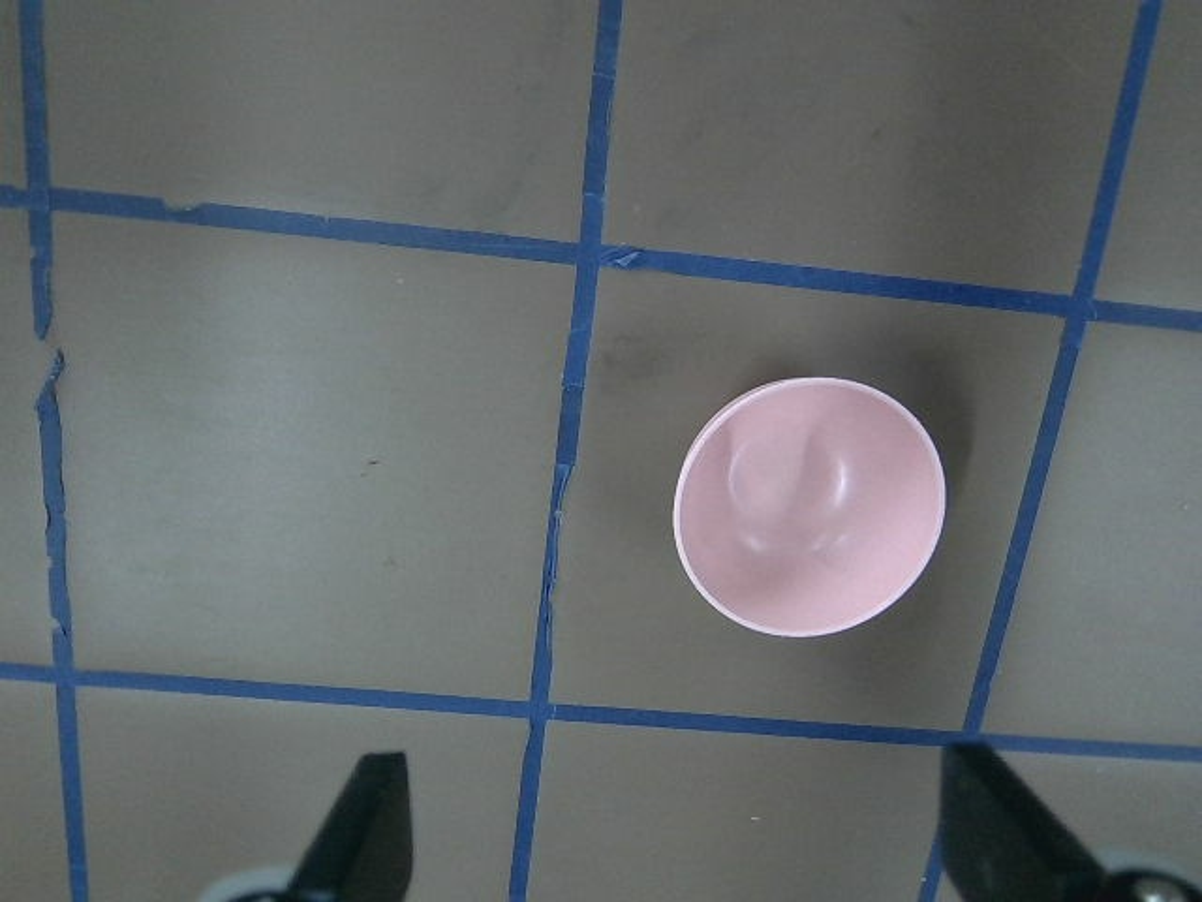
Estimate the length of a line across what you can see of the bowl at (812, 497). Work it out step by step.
Actual size ≈ 11.7 cm
Edge pixels: (809, 378), (809, 636)
Size in the image = 636 − 378 = 258 px
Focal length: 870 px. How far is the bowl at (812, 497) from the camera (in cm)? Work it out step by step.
Distance from the camera = focal length × actual size / size in the image = 870 × 11.7 / 258 = 39.5 cm
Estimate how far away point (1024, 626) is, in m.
0.460
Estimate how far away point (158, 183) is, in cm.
38.1
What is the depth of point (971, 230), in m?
0.402
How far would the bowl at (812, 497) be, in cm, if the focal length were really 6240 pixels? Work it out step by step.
Distance from the camera = focal length × actual size / size in the image = 6240 × 11.7 / 258 = 283.0 cm
